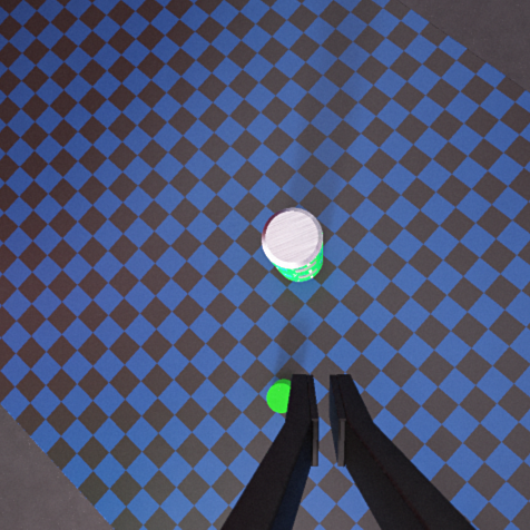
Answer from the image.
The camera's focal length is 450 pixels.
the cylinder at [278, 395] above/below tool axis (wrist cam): Down: 6.8 in
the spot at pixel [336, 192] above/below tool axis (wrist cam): Up: 1.1 in
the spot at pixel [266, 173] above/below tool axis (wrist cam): Up: 1.9 in
